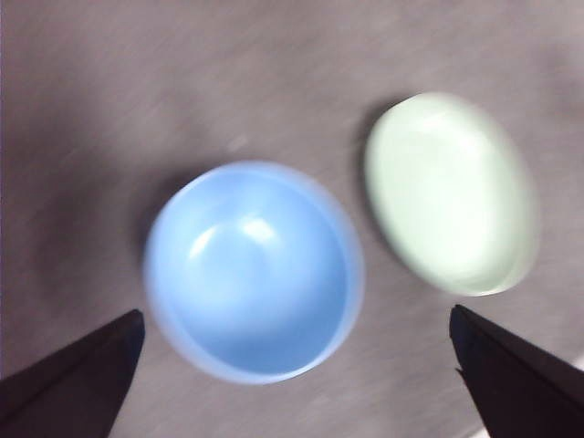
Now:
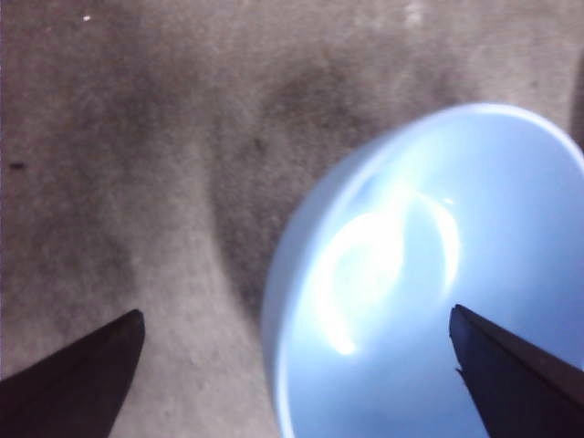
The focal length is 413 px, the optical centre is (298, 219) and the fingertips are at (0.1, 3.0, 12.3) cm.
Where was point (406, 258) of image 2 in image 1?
[249, 253]
